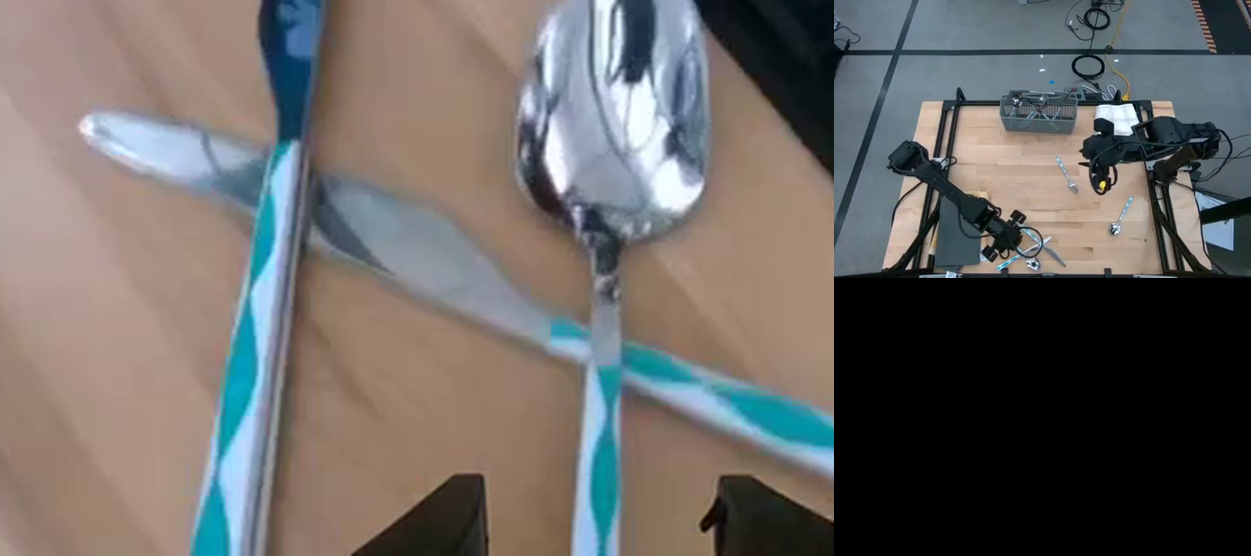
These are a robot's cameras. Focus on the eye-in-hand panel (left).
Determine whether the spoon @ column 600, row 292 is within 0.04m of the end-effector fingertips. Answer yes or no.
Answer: No
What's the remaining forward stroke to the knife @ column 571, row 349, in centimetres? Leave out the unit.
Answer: 6.3
